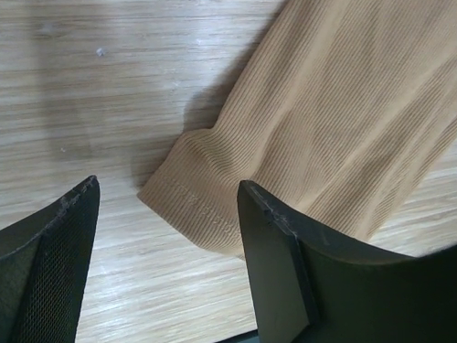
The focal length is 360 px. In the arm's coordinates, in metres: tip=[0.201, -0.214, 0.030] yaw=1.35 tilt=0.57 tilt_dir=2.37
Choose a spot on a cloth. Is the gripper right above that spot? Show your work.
Cloth: at (349, 99)
Going straight down, the gripper lands at: (161, 171)
Gap right in the image: about 0.106 m
Gap up in the image: about 0.023 m
Image right, in the arm's axes = (cos(yaw), sin(yaw)) = (cos(1.35), sin(1.35)) = (0.219, 0.976)
Image up, in the arm's axes = (-sin(yaw), cos(yaw)) = (-0.976, 0.219)
Move = gap right * image right + gap up * image up = 0.106 * (0.219, 0.976) + 0.023 * (-0.976, 0.219) = (0.001, 0.108) m
Goal = tip + move = (0.201, -0.214) + (0.001, 0.108) = (0.202, -0.106) m
Distance to move = sqrt(0.001^2 + 0.108^2) = 0.108 m
Lined up (within 0.02 m)? 0.108 >= 0.02, so no
